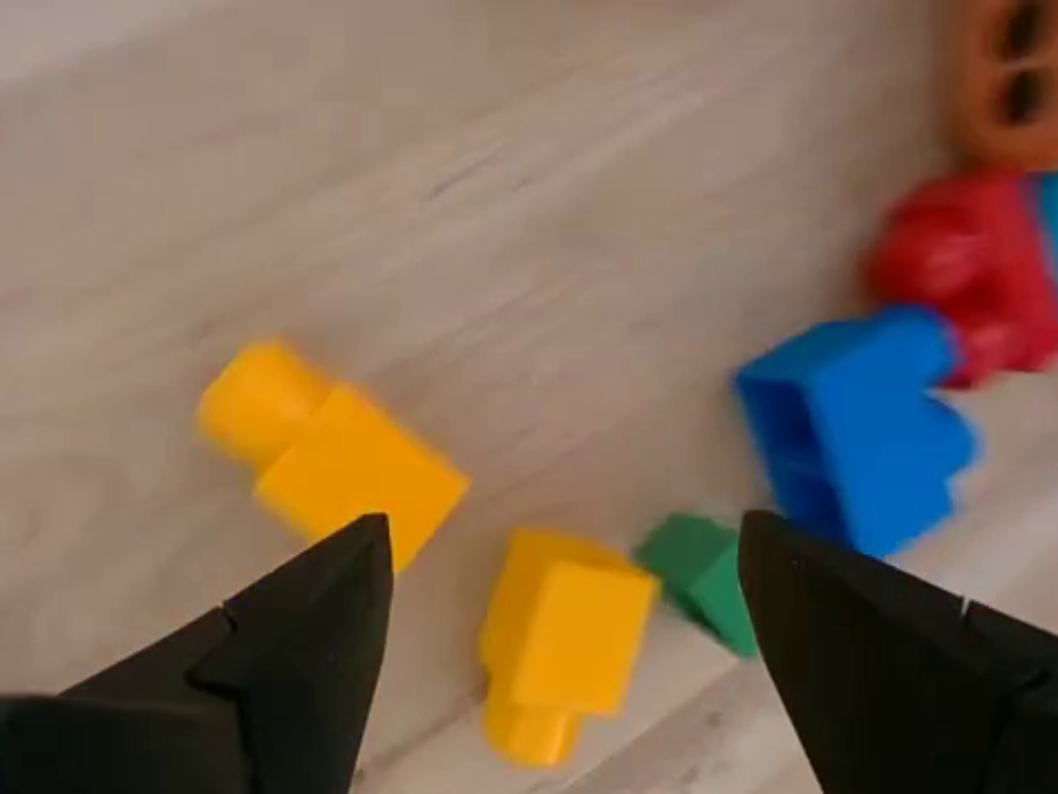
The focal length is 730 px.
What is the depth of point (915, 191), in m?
0.234
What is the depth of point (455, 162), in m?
0.197
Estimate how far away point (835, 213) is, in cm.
23.5
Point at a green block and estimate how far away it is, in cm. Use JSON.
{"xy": [690, 549], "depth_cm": 21.8}
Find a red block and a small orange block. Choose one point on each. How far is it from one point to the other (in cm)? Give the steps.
Red block: pixel (958, 260), depth ≈ 21.4 cm
Small orange block: pixel (560, 640), depth ≈ 19.9 cm
Difference in the image plane ≈ 16.1 cm
Depth difference = 21.4 − 19.9 = 1.5 cm
Total distance = √(difference in the image plane² + depth difference²) = √(16.1² + 1.5²) = 16.2 cm
